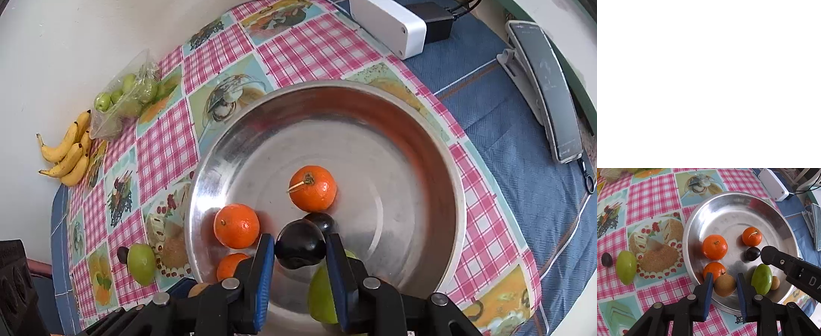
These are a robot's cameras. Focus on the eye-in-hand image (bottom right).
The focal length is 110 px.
Please report the distance between the lens and the round brown fruit at (724,285).
0.11 m
Determine the distance from the steel bowl at (731,214) to the round brown fruit at (724,285).
0.16 m
What's farther from the viewpoint: the small brown fruit at (775,283) or the steel bowl at (731,214)?
the steel bowl
